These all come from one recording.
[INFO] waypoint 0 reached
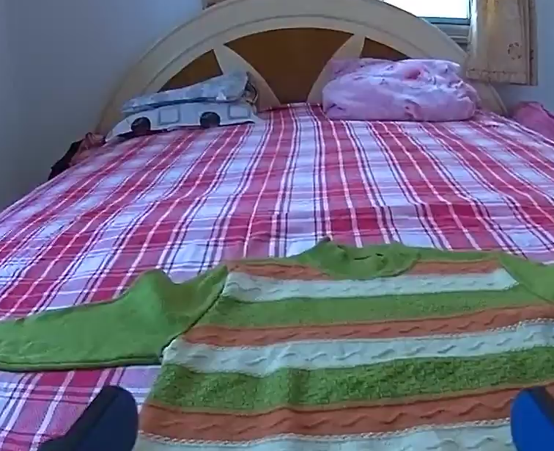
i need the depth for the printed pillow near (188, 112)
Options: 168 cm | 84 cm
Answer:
168 cm
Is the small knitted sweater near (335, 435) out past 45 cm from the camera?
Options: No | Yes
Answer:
No
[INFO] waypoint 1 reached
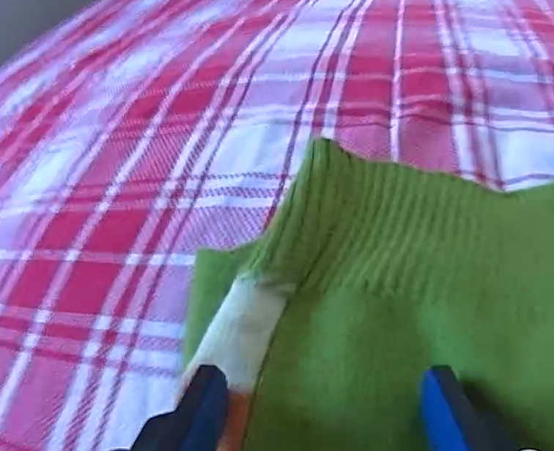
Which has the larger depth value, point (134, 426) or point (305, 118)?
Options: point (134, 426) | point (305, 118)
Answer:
point (305, 118)
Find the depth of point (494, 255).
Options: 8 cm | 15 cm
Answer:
15 cm
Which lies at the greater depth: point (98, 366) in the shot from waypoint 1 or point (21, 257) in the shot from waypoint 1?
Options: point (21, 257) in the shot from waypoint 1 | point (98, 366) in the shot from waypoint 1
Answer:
point (21, 257) in the shot from waypoint 1
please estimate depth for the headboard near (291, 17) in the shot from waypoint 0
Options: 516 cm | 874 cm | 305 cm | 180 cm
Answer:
180 cm
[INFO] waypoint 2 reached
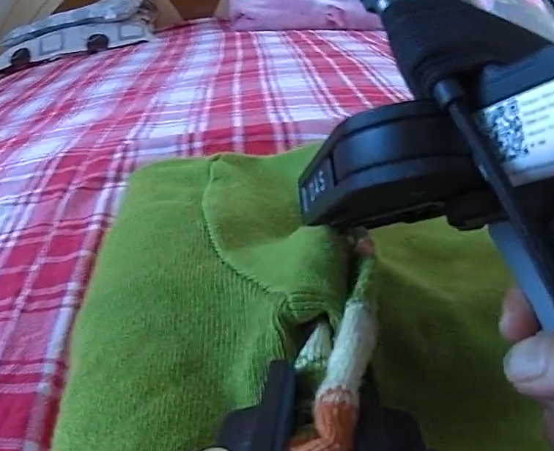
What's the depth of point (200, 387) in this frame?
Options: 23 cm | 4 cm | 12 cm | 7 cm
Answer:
12 cm
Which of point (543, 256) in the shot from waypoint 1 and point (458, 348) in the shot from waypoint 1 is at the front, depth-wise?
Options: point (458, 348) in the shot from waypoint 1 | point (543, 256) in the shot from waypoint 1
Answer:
point (458, 348) in the shot from waypoint 1
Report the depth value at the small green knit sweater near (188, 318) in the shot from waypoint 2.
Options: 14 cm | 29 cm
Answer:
14 cm
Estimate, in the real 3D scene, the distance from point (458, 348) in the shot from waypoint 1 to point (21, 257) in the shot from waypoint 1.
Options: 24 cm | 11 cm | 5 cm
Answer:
24 cm
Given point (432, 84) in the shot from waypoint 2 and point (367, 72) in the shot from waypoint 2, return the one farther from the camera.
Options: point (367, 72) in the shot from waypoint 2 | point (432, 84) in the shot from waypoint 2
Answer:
point (367, 72) in the shot from waypoint 2
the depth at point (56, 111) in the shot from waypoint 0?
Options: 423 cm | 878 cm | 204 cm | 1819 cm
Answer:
204 cm
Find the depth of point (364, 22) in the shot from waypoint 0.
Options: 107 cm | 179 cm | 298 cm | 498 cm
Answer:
179 cm
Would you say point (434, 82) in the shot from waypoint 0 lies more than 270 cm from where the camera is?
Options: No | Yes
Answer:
No
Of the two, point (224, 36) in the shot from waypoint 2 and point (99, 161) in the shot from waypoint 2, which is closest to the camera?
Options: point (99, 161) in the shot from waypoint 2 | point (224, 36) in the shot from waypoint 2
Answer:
point (99, 161) in the shot from waypoint 2
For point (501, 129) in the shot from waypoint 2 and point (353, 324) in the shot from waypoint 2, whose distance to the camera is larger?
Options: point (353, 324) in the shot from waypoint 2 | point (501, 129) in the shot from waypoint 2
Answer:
point (353, 324) in the shot from waypoint 2
